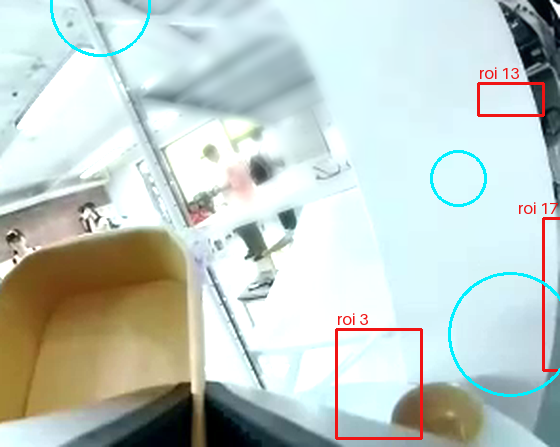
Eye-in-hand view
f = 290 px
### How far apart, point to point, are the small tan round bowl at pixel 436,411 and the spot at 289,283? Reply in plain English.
It comes to 90.0 cm.

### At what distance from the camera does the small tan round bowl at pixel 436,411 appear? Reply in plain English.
I'd estimate 35.5 cm.

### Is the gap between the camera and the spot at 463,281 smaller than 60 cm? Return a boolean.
true

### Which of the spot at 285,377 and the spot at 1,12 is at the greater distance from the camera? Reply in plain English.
It's the spot at 1,12.

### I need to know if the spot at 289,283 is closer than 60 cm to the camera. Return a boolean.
false

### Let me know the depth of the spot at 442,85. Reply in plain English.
Its depth is about 31.5 cm.

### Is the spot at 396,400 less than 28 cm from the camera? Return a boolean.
false

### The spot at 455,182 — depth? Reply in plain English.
It's roughly 34.3 cm from the lens.

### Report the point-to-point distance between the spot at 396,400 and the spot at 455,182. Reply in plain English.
Roughly 32.5 cm in a straight line.

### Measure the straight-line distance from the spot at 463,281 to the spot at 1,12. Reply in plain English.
Approximately 268.8 cm.

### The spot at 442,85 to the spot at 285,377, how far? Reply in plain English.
Somewhere around 80.0 cm.

